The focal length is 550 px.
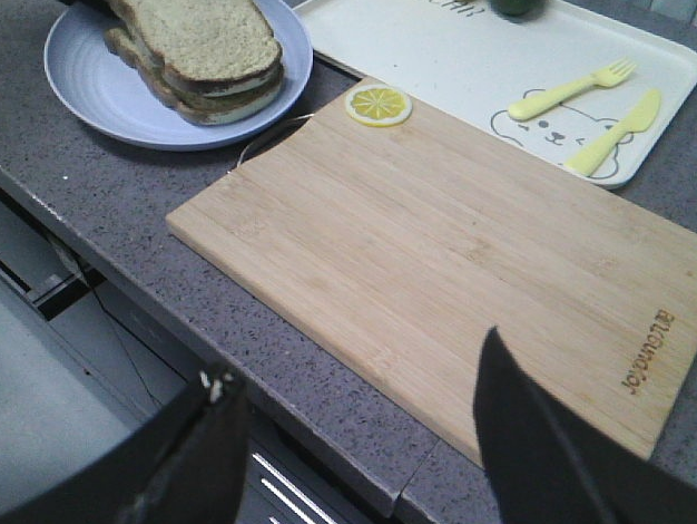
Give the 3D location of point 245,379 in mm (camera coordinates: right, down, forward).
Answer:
(-62, 71, 334)

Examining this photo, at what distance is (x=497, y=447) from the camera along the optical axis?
0.10 meters

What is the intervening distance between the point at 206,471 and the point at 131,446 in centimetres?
1.4

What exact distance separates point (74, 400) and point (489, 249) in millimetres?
1075

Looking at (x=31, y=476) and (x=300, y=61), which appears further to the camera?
(x=31, y=476)

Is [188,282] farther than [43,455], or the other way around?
[43,455]

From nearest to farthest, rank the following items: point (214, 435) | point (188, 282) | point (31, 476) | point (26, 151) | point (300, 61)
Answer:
1. point (214, 435)
2. point (188, 282)
3. point (26, 151)
4. point (300, 61)
5. point (31, 476)

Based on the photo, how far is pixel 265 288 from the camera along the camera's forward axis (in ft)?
1.16

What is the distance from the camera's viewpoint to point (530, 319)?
34.5 centimetres

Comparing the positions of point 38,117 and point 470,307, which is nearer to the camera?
point 470,307

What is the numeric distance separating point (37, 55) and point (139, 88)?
0.398ft

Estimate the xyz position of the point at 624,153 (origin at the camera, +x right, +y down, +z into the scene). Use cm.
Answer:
(23.5, -9.3, 47.0)

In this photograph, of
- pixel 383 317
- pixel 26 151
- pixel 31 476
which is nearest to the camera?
pixel 383 317

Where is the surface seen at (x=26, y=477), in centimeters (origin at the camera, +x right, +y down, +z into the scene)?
(-61.6, 41.1, 106.3)

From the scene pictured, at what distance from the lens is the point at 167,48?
44.1 centimetres

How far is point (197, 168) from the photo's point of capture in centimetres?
44.0

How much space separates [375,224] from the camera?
0.39 meters

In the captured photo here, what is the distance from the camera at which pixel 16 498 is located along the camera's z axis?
3.413ft

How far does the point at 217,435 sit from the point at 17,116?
0.48 m

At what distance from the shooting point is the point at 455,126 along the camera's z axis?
18.19 inches

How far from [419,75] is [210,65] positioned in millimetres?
204

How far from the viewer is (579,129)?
490 mm

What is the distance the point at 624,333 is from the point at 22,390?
3.973 feet
